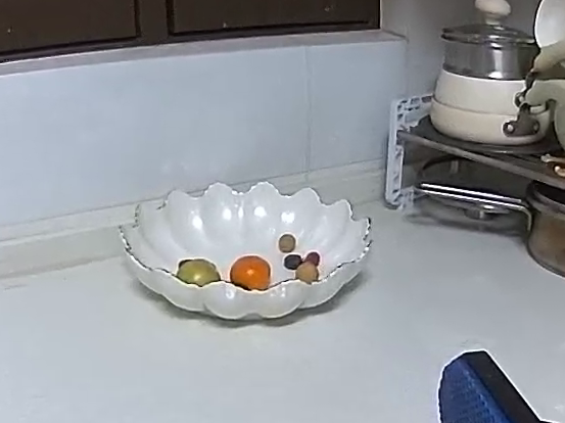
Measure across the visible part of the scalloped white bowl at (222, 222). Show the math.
Actual size ≈ 27.5 cm
Opposite edges: (127, 254), (368, 249)
Size in pixels = √((368 - 127)² + (254 - 249)²) = 241 px
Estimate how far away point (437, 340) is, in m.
0.59
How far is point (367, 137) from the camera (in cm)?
93.9
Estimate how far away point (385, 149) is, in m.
0.96
